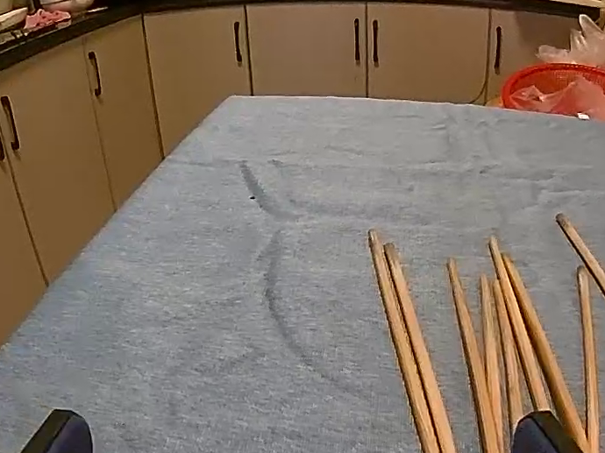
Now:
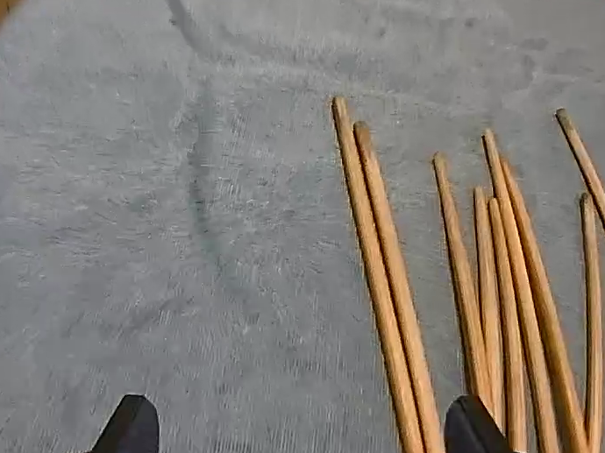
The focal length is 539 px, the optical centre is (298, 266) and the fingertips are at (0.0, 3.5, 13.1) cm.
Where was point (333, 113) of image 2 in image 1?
[369, 241]
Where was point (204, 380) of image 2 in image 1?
[270, 398]
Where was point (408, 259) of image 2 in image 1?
[425, 325]
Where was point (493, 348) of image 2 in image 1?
[493, 374]
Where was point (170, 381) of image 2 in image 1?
[245, 399]
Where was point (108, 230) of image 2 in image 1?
[205, 318]
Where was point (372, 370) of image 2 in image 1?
[395, 390]
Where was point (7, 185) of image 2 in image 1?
[134, 293]
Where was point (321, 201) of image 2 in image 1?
[360, 295]
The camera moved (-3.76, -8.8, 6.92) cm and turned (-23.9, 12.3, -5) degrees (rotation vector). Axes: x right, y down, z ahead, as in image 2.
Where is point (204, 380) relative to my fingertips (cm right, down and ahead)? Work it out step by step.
In image 1: (270, 398)
Lens distortion: small
Without the rotation = (270, 398) rotated by (23.9, -12.3, 5) degrees = (149, 161)
Parallax in y = 161 - 380 = -219 px
Pixels from centre = 161 - 266 = -105 px
Depth = (focal length * move down - pixels from centre * move ahead) / parallax = (539 * (-8.8) - (-105) * 6.92) / (-219) = (-4743.2 - (-726.6)) / (-219) = -4016.6 / (-219) = 18.3 cm
Right of the camera ≈ -3.3 cm
Down from the camera ≈ 4.0 cm
From the fingertips = (right, down, depth) - fingertips = (-3.3, 4.0, 18.3) - (0.0, 3.5, 13.1) = (-3.3, 0.5, 5.2) cm
If I closed now, would that point be between the fingertips? no
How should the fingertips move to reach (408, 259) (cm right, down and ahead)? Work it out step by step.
In image 1: (425, 325)
Lens distortion: small
Without the rotation = (425, 325) rotated by (23.9, -12.3, 5) degrees = (313, 101)
Parallax in y = 101 - 259 = -158 px
Pixels from centre = 101 - 266 = -165 px
Depth = (focal length * move down - pixels from centre * move ahead) / parallax = (539 * (-8.8) - (-165) * 6.92) / (-158) = (-4743.2 - (-1141.8)) / (-158) = -3601.4 / (-158) = 22.8 cm
Right of the camera = (x - centre x) * depth / focal length = (408 - 298) * 22.8 / 539 = 4.7 cm
Down from the camera = (y - centre y) * depth / focal length = (259 - 266) * 22.8 / 539 = -0.3 cm
From the fingertips = (right, down, depth) - fingertips = (4.7, -0.3, 22.8) - (0.0, 3.5, 13.1) = (4.7, -3.8, 9.7) cm
If I closed now, would that point be between the fingertips? no
